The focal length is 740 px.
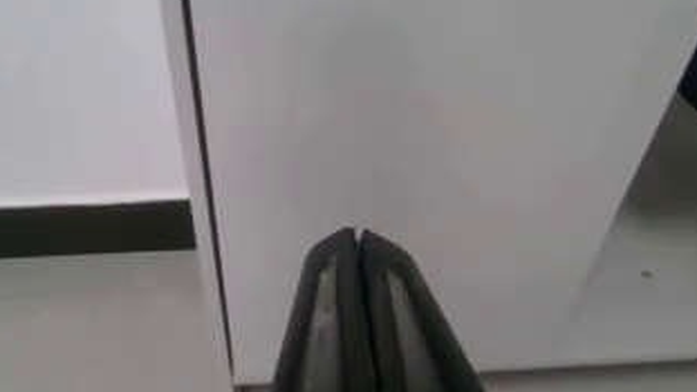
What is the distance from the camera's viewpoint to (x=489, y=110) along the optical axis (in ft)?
0.990

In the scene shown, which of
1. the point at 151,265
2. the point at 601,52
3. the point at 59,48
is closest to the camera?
the point at 601,52

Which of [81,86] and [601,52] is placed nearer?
[601,52]

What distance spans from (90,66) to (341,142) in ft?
0.893

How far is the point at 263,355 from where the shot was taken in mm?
397

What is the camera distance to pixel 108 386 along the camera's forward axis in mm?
526

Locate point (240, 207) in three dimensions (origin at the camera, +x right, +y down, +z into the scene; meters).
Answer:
(-0.048, 0.005, 0.318)

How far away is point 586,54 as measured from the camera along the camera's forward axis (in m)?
0.290

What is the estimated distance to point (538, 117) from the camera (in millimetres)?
307

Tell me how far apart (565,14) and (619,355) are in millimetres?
249

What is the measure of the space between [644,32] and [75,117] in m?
0.389

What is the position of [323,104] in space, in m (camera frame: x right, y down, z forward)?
(-0.011, -0.035, 0.287)

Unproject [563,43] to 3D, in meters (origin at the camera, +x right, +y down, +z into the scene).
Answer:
(0.078, -0.055, 0.284)

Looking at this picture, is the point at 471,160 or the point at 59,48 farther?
the point at 59,48

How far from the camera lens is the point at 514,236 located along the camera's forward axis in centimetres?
35.8

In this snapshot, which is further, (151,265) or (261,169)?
(151,265)

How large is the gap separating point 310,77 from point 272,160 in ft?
0.136

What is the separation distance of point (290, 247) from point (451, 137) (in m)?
0.090

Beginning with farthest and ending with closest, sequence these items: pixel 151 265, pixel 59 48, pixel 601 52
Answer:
pixel 151 265 > pixel 59 48 > pixel 601 52

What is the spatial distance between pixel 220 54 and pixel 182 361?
0.342 meters

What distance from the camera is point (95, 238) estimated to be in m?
0.592

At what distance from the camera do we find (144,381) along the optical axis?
1.742ft

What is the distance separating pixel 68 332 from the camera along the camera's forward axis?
0.553 metres
